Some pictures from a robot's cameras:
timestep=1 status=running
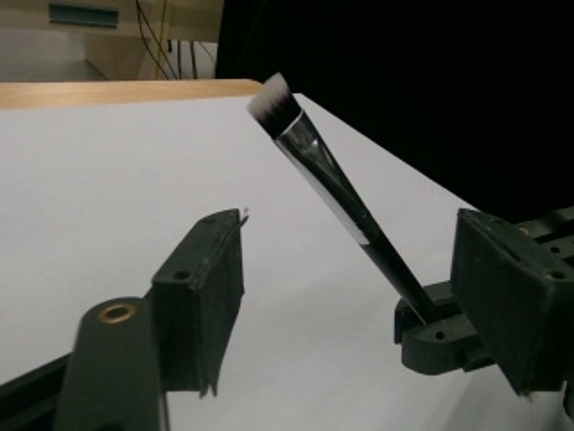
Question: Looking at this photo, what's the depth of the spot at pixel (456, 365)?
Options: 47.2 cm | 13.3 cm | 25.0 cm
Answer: 13.3 cm

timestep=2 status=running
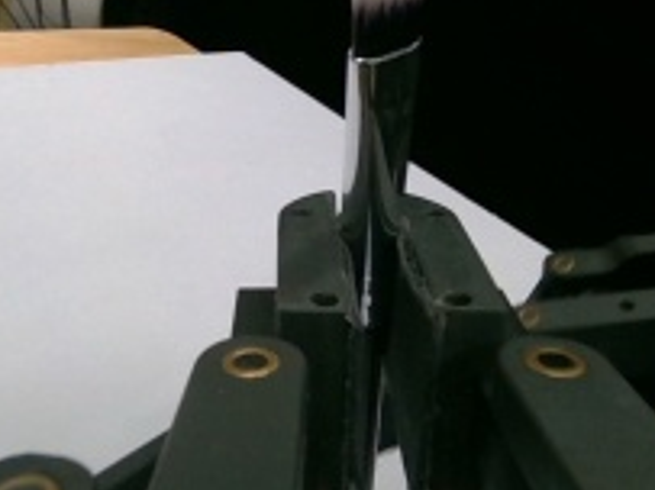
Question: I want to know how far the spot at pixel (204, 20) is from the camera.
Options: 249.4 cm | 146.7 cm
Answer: 146.7 cm

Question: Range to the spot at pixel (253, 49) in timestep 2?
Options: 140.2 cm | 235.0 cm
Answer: 140.2 cm

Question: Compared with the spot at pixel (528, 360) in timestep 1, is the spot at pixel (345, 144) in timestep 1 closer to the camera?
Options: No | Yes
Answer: No

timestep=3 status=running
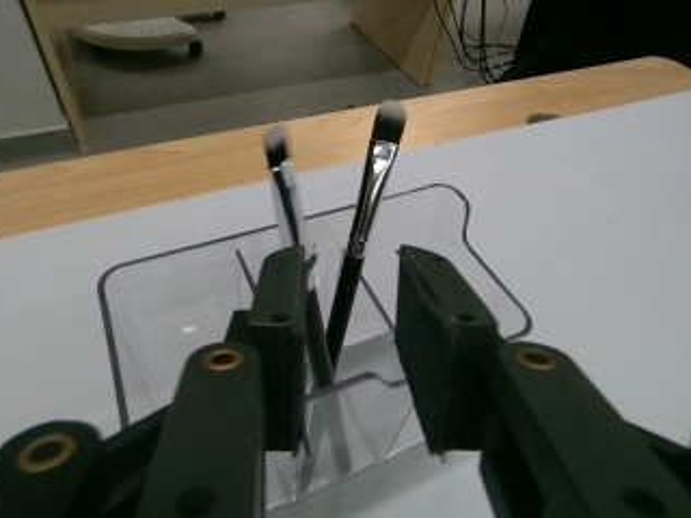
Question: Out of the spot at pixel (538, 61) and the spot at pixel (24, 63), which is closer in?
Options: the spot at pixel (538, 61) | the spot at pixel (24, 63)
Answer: the spot at pixel (24, 63)

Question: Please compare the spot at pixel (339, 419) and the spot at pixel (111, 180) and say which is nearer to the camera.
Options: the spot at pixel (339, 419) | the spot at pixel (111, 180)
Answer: the spot at pixel (339, 419)

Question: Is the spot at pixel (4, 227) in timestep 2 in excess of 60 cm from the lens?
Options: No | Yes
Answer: No

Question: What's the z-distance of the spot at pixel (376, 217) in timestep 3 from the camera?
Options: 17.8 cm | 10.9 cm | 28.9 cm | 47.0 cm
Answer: 17.8 cm

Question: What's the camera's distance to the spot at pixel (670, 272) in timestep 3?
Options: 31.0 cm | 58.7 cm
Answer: 31.0 cm

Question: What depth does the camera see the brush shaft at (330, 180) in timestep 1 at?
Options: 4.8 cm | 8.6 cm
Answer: 8.6 cm

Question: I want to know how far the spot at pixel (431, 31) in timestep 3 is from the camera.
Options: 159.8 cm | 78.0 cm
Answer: 159.8 cm

